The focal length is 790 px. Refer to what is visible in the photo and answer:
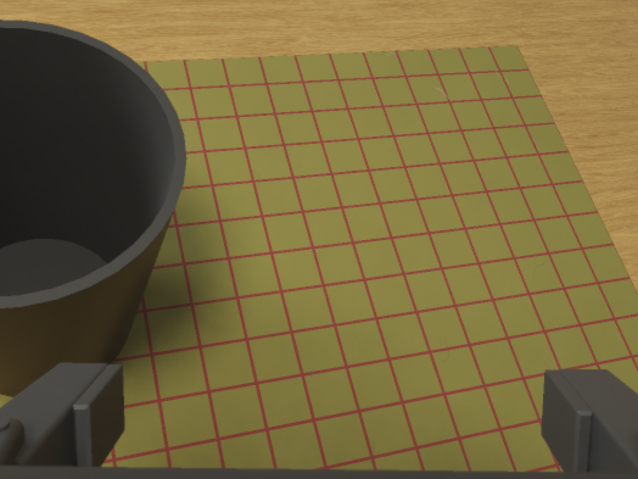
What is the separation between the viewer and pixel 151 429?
27.1cm

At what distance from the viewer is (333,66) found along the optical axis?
373 millimetres

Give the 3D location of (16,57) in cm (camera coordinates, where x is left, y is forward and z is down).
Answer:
(8.7, 23.1, -5.2)

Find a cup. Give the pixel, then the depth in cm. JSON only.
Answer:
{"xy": [52, 198], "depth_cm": 27.8}

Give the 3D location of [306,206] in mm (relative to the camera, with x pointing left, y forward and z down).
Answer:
(5, 330, -14)

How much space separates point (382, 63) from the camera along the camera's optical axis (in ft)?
1.249

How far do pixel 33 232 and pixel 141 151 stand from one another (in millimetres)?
75

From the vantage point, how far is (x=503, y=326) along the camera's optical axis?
1.047 feet

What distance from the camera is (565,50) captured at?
152.3cm

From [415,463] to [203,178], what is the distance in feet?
0.458

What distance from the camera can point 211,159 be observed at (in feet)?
1.090

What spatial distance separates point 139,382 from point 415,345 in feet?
0.342

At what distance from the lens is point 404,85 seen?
0.376 meters

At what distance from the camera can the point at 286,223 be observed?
0.323 metres
